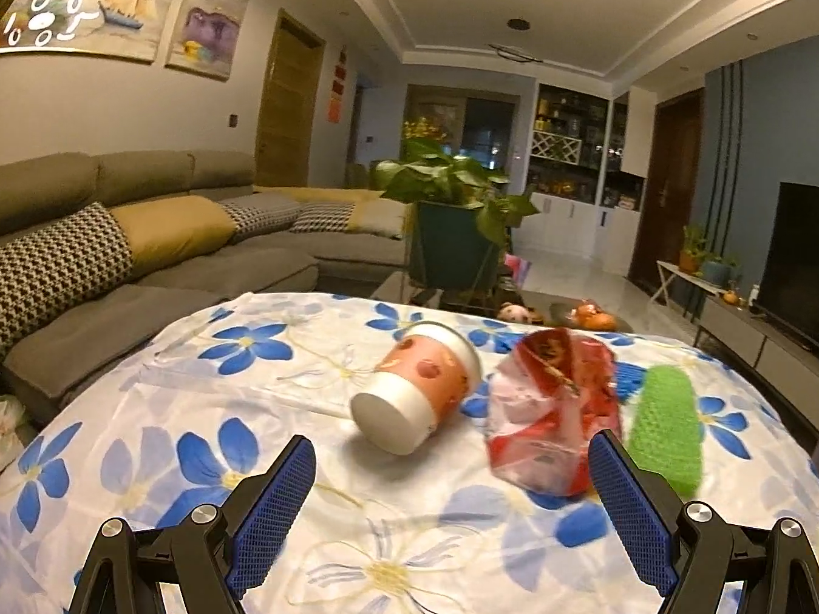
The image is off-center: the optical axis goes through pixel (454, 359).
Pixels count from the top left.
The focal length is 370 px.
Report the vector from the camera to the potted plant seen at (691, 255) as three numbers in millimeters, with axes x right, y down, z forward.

(1807, -643, 2346)

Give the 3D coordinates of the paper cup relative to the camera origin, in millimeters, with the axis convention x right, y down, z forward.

(-19, 25, 237)

